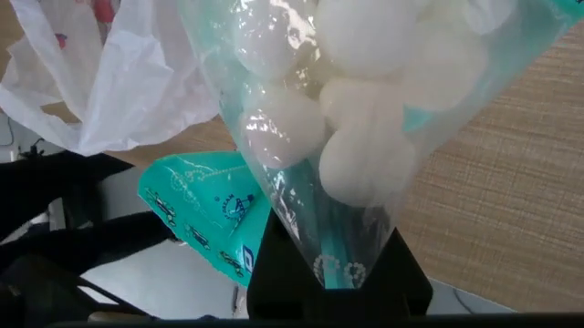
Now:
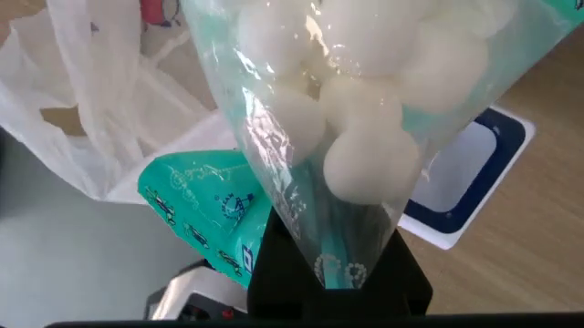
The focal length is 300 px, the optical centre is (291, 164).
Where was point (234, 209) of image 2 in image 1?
moved
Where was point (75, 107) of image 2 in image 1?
[61, 97]
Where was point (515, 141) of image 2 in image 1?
out of view
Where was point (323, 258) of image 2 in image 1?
moved
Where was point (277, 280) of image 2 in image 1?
on the gripper
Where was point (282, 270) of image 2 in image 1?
on the gripper
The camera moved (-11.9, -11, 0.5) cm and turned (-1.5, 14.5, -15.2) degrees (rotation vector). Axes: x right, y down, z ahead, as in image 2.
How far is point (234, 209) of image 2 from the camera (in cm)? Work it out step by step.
Match in image 1: it moved, so can't triangulate
Depth ~ 11.1 cm
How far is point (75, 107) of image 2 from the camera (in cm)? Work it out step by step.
Match in image 1: (61, 97)
Lens distortion: small
Corrected for the turn = (61, 97) rotated by (1.5, -14.5, 15.2) degrees = (-57, -18)
Shift in x = -57 - 75 = -132 px
Pixels from centre = -57 - 291 = -348 px
Depth = (focal length * move right - pixels from centre * move ahead) / shift = (300 * (-11.9) - (-348) * 0.5) / (-132) = (-3570 - (-174)) / (-132) = -3396 / (-132) = 25.7 cm
